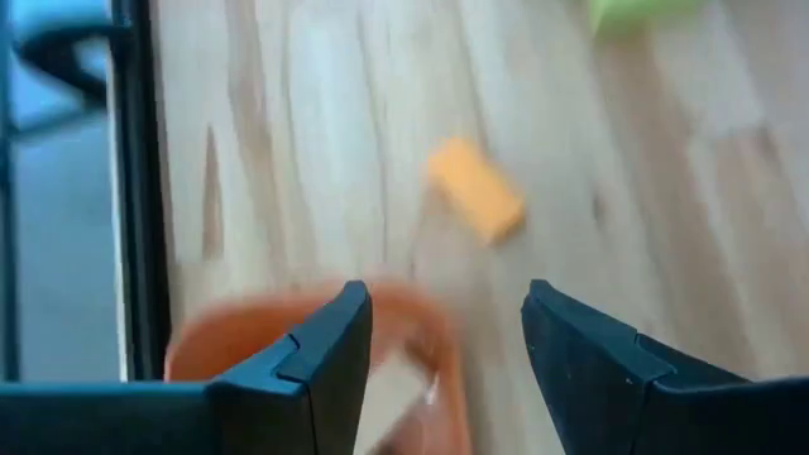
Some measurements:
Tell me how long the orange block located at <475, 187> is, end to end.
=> 2.5 inches
